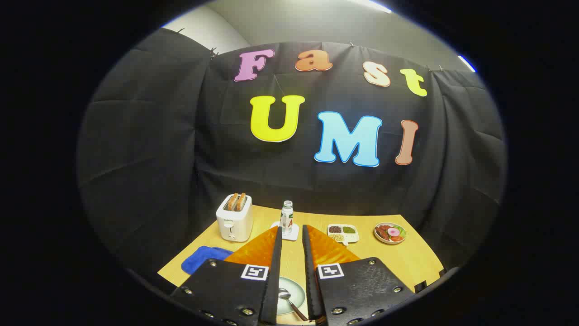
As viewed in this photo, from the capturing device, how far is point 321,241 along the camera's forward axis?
0.308 ft

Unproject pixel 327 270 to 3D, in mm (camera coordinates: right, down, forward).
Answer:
(16, 59, 50)

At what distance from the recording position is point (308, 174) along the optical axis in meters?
0.54

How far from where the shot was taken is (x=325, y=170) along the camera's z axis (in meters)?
0.53

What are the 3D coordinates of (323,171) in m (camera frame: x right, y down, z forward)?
(0.111, 0.028, 0.532)

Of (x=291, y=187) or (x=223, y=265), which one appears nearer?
(x=223, y=265)

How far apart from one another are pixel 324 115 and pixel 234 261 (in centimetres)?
52.0

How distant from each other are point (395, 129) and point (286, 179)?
1.611 ft

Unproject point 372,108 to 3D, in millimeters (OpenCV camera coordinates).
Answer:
(297, -244, 447)

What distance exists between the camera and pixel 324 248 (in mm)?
82

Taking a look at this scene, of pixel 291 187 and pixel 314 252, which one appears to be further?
pixel 291 187

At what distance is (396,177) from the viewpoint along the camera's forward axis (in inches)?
19.31

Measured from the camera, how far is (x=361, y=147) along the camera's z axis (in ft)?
1.59

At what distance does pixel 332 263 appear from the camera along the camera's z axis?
0.204 feet

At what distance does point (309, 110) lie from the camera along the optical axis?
49.0 cm

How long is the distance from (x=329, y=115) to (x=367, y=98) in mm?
175

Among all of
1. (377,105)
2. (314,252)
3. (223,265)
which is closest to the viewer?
(223,265)

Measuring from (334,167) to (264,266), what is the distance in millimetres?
495

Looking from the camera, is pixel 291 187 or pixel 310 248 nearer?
pixel 310 248

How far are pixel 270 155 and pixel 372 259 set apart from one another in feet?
1.71

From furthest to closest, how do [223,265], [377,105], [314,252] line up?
[377,105] > [314,252] > [223,265]

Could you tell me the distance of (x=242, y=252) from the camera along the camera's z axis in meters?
0.07

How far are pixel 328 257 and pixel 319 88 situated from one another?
1.844ft
